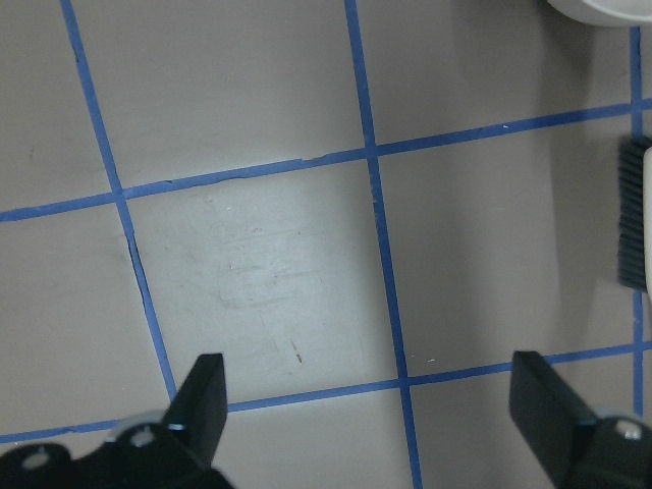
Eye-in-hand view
(1) What's the z-distance of point (391, 249) from the camera in cm?
Solution: 46.2 cm
(2) Point (240, 434) or point (452, 118), farther from camera?
Solution: point (240, 434)
(3) Which lies at a shorter distance from the camera: point (205, 347) or point (469, 15)?
Solution: point (469, 15)
(4) Tell me the distance between the camera and point (394, 159). Measure in cm.
Solution: 44.1 cm
